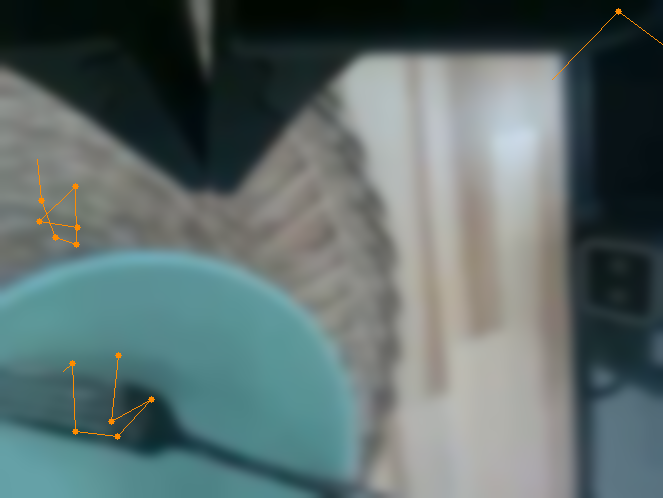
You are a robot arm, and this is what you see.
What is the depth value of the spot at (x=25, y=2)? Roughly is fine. 4cm
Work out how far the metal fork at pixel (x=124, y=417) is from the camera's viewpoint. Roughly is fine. 19cm
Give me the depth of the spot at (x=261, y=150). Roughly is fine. 8cm
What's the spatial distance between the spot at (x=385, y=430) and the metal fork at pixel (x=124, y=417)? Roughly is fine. 15cm
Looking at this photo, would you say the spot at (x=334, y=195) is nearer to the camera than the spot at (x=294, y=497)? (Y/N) N
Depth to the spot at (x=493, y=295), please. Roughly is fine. 33cm
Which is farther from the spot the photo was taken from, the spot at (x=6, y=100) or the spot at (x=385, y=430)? the spot at (x=385, y=430)
